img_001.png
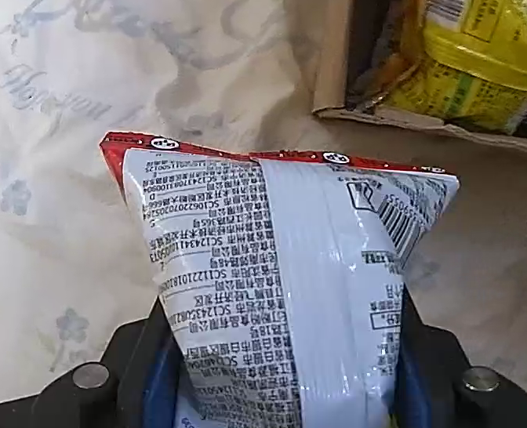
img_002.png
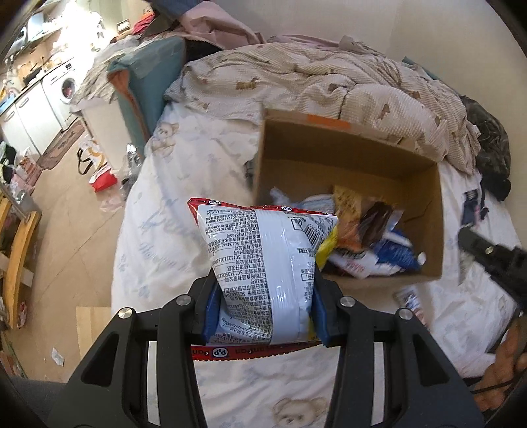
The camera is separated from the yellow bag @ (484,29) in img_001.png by 148 millimetres.
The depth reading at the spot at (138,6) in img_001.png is 257 millimetres.
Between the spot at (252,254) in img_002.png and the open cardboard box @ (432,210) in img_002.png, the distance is 311 millimetres.
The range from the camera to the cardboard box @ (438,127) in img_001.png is 156 millimetres.
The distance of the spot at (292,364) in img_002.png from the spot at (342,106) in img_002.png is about 556 millimetres.
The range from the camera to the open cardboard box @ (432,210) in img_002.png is 240 millimetres.
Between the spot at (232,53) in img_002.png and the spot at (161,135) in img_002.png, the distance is 399 millimetres.
